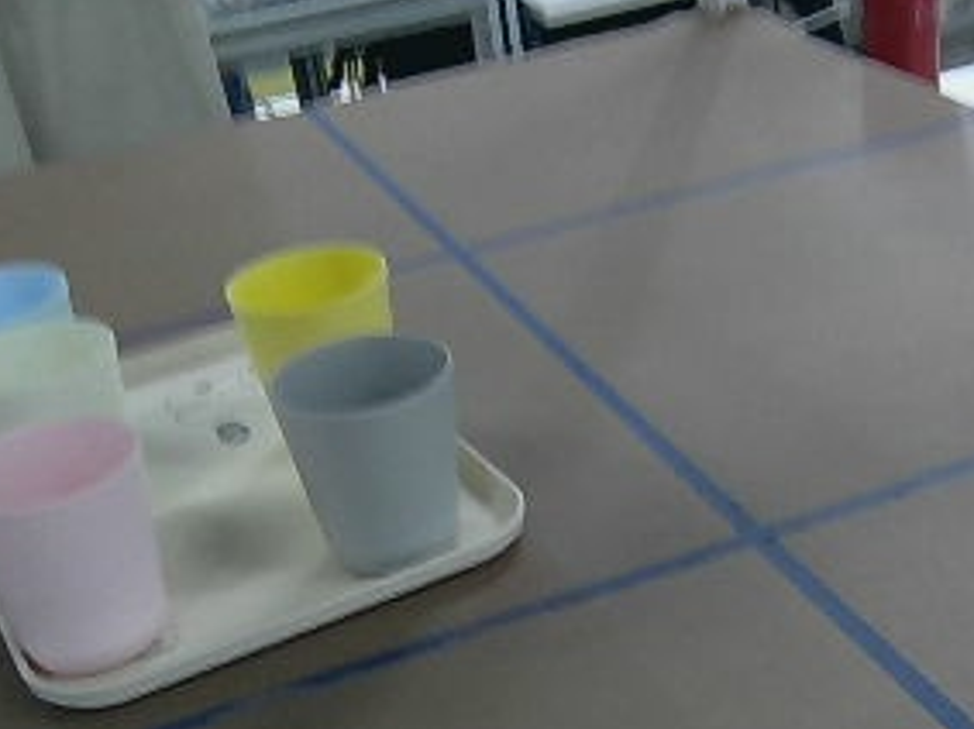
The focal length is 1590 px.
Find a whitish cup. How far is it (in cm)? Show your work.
Location: (49, 507)
Opposite edges: (28, 426), (90, 673)
Size in the image = √((90 − 28)² + (673 − 426)²) = 255 px
True size ≈ 10.5 cm
Depth = focal length × true size / size in the image = 1590 × 10.5 / 255 = 65.5 cm
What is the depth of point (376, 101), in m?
1.301
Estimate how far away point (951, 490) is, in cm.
69.1
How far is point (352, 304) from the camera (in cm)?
71.3
